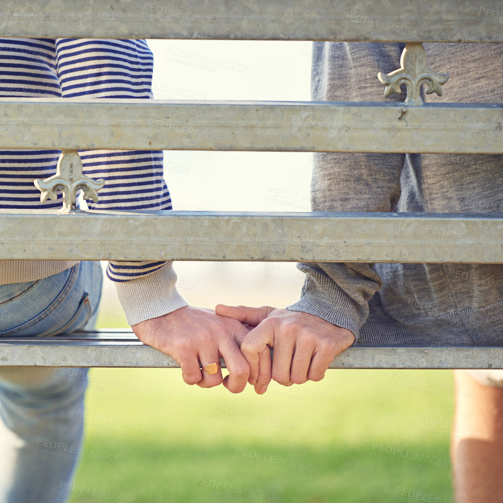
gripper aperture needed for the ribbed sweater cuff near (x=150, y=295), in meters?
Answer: 0.059 meters
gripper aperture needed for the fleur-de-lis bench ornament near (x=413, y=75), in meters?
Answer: 0.060 meters
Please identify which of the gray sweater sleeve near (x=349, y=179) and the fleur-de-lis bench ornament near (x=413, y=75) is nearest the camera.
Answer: The fleur-de-lis bench ornament
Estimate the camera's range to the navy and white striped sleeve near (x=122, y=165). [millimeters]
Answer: 778 millimeters
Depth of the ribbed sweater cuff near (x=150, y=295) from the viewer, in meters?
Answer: 0.813 meters
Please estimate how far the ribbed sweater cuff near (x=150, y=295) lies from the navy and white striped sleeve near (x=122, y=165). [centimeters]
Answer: 13.8 centimeters
